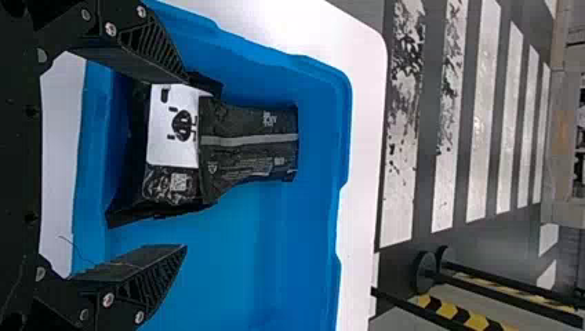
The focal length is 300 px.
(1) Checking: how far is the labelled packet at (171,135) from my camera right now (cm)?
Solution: About 22.5cm from the camera.
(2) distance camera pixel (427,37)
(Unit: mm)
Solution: About 2153mm.
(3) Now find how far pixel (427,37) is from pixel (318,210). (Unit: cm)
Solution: About 227.1cm, straight-line.
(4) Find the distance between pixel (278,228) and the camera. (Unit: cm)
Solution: Maybe 36.1cm.
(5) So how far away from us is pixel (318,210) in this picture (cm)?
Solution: Looks like 33.1cm.
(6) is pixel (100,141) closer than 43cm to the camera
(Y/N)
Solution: Y
